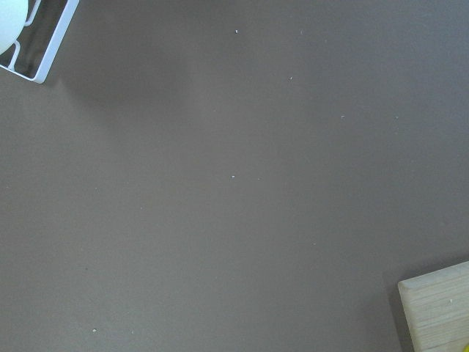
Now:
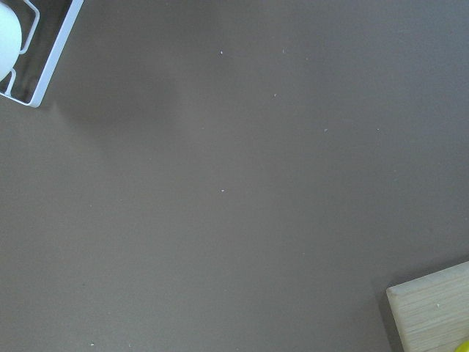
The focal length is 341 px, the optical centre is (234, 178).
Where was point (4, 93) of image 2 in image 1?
[6, 67]
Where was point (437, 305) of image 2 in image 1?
[450, 300]
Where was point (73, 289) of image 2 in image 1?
[76, 273]
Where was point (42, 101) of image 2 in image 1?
[46, 77]
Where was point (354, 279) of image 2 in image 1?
[365, 272]
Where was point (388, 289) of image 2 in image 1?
[400, 282]
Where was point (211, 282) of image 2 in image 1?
[218, 270]
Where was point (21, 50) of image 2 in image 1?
[26, 22]
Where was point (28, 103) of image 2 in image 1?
[32, 78]
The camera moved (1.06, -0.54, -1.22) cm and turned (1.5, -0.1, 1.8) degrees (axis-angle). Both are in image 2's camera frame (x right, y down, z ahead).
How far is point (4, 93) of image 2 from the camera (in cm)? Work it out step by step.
Match in image 1: (6, 67)
Lens distortion: small
Corrected for the turn = (6, 67) rotated by (-1.5, 0.1, -1.8) degrees = (5, 84)
Disparity in y = 84 - 93 = -9 px, too small to triangulate
Depth by eye ≈ 32.1 cm
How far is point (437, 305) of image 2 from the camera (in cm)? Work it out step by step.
Match in image 1: (450, 300)
Lens distortion: small
Corrected for the turn = (450, 300) rotated by (-1.5, 0.1, -1.8) degrees = (457, 303)
Disparity in x = 457 - 437 = 20 px
Pixels from centre = 457 - 234 = 223 px
Depth = (focal length × move right - pixels from centre × move ahead) / disparity = (341 × 1.06 - 223 × (-1.22)) / 20 = (361.46 - (-272.06)) / 20 = 633.52 / 20 = 31.7 cm
